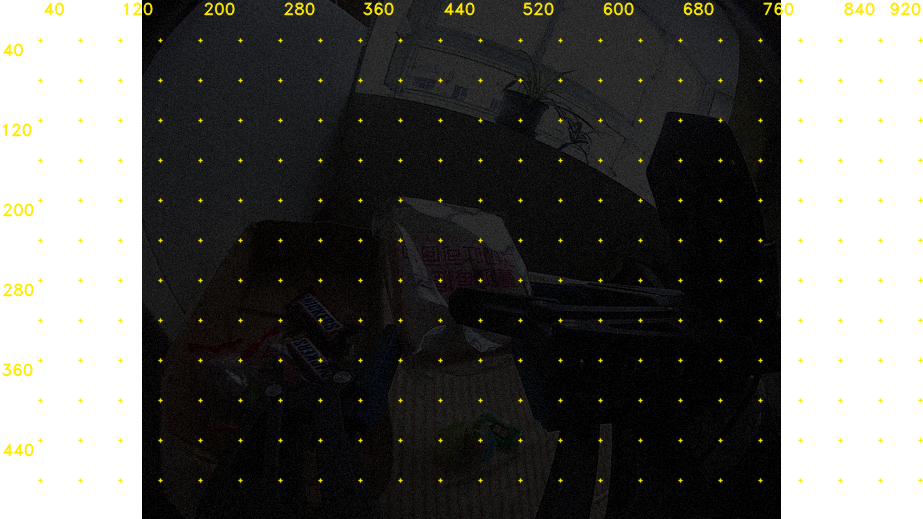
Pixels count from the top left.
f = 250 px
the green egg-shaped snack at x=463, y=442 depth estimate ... 15.7 centimeters
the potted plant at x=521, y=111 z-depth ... 59.1 centimeters
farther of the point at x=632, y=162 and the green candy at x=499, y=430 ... the point at x=632, y=162
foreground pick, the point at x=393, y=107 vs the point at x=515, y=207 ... the point at x=393, y=107
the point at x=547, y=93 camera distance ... 56.6 centimeters
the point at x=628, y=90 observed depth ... 105.8 centimeters
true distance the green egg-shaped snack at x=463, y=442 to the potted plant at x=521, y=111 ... 74.7 centimeters
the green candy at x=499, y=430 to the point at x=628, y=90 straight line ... 199.5 centimeters
